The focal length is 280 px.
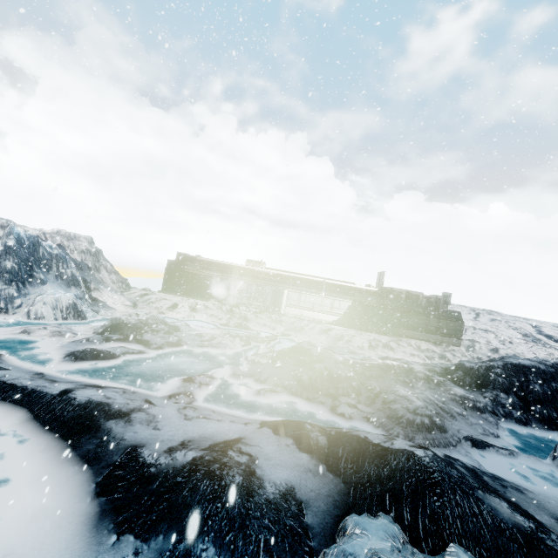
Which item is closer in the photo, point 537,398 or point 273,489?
point 273,489

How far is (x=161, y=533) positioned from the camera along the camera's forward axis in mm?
4801

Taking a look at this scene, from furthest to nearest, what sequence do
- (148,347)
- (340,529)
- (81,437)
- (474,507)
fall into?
(148,347)
(81,437)
(474,507)
(340,529)

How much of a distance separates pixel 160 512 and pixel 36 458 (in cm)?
363

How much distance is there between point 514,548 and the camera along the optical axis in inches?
217

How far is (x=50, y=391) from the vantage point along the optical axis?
866 cm

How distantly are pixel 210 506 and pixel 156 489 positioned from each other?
1243 mm

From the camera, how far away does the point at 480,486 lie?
22.5ft

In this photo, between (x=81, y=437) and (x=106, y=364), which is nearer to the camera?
(x=81, y=437)

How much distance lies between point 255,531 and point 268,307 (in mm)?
25349

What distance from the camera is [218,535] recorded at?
478cm

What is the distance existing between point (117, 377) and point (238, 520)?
863 centimetres

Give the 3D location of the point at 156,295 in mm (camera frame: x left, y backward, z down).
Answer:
(12225, -27844, 1610)

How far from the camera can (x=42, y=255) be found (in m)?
21.5

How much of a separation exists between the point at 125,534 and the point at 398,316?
28.3m

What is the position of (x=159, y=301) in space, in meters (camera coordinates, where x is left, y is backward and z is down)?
(11.12, -26.06, 2.08)

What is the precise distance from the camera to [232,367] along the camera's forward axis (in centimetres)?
1412

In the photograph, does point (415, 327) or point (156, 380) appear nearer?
point (156, 380)

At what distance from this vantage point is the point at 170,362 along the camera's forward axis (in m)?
14.3

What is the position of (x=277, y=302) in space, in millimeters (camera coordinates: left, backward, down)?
(143, -30469, 2523)

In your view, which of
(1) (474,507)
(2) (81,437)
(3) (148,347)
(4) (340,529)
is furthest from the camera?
(3) (148,347)

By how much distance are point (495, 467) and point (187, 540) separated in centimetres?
1029

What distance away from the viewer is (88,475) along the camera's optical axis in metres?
6.03
